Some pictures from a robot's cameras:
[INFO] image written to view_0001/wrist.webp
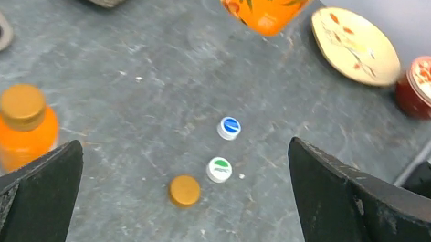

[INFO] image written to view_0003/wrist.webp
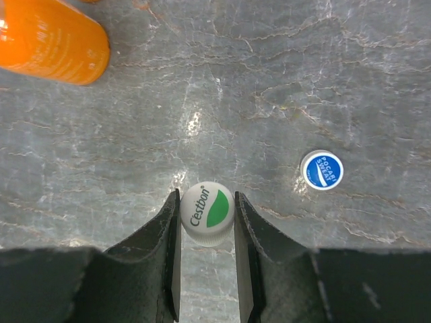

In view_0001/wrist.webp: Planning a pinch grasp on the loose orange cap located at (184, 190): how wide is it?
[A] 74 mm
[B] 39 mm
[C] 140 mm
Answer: B
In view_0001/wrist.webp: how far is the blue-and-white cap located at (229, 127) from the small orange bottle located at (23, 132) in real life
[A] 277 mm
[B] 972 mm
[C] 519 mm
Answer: A
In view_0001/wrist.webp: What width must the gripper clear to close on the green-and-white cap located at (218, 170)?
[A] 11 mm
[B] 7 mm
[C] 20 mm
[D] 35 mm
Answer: D
